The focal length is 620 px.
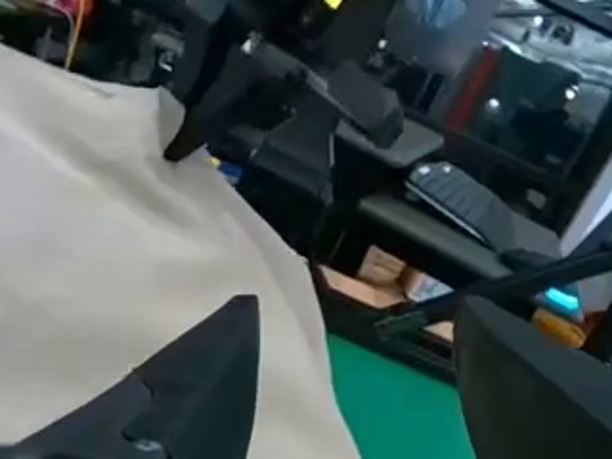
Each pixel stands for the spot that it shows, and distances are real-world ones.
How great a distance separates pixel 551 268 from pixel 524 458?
1.842ft

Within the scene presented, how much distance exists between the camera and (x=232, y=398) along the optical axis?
0.080 meters

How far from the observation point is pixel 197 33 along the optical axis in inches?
12.28

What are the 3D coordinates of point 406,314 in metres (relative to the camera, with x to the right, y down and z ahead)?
(0.100, 0.085, 0.629)

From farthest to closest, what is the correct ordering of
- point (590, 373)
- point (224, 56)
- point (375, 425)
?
point (375, 425), point (224, 56), point (590, 373)

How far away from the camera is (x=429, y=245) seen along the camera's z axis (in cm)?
90.0

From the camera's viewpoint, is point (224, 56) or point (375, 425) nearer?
point (224, 56)

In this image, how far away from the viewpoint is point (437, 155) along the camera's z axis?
109.5 cm

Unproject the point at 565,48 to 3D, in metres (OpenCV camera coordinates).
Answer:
(1.325, -0.929, 3.172)

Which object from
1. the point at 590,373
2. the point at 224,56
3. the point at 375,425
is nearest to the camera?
the point at 590,373

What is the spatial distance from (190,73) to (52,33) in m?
2.277

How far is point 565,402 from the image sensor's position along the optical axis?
0.070 metres

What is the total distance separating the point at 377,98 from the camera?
0.298 meters

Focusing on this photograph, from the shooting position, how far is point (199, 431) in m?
0.066

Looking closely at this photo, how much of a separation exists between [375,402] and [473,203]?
581mm

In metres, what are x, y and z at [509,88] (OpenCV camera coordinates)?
(1.074, -0.747, 3.284)

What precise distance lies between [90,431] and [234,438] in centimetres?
2.8

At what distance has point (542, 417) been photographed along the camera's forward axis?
0.248ft

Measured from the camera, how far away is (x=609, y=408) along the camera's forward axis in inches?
2.56

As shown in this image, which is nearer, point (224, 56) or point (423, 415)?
point (224, 56)

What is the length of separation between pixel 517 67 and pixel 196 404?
348.7 centimetres

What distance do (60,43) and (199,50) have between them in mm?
2362

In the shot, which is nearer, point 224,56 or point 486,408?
point 486,408
